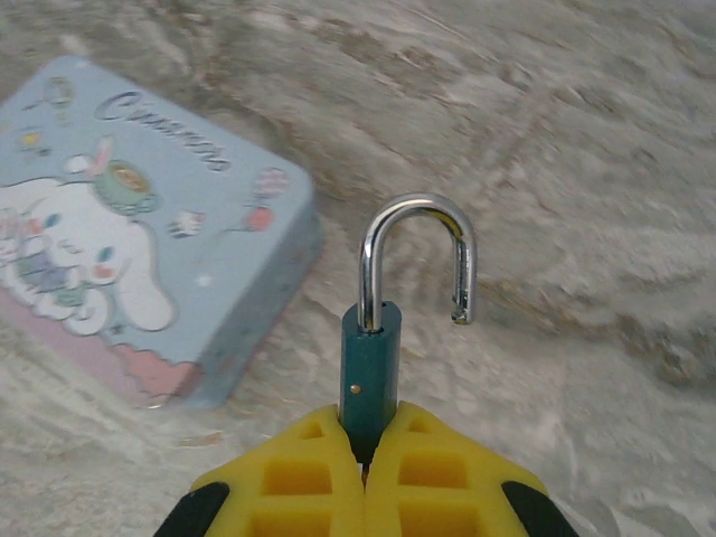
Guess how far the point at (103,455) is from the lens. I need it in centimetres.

23.8 centimetres

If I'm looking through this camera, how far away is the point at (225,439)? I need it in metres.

0.240 metres

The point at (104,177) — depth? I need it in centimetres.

21.1 centimetres

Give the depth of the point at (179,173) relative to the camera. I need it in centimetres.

21.0 centimetres

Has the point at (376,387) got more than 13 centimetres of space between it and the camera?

nope

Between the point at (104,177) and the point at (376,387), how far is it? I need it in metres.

0.193 metres

